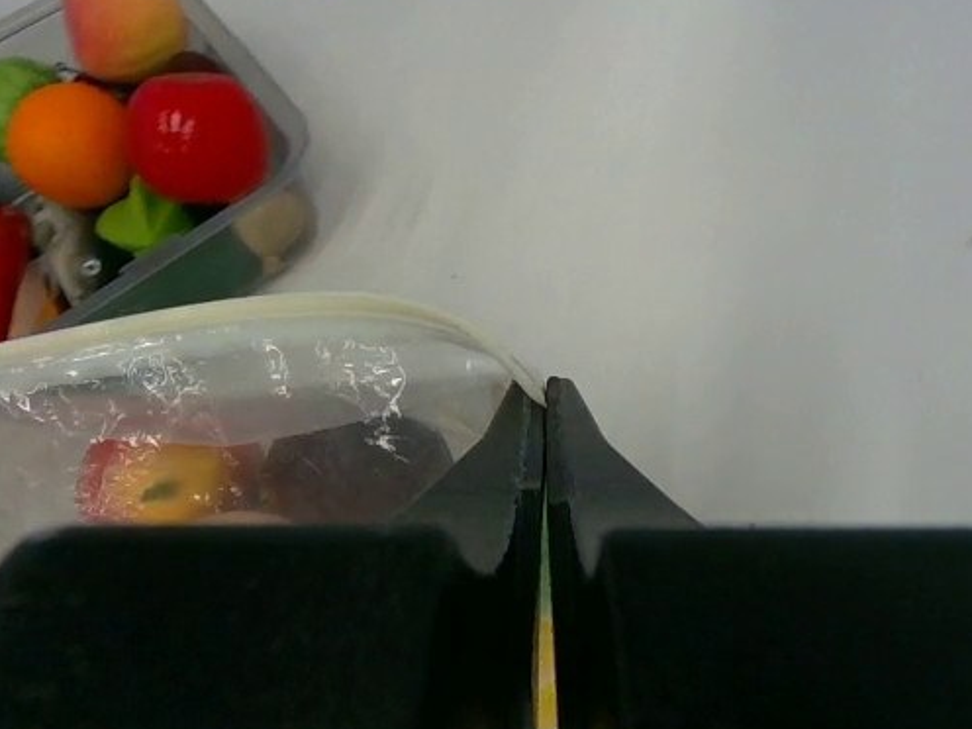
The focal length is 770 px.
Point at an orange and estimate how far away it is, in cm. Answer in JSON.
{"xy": [67, 130], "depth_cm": 45.2}
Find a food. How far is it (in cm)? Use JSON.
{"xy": [124, 14], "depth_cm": 48.4}
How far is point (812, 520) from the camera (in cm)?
35.8
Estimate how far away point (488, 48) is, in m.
0.579
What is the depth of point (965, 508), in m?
0.349
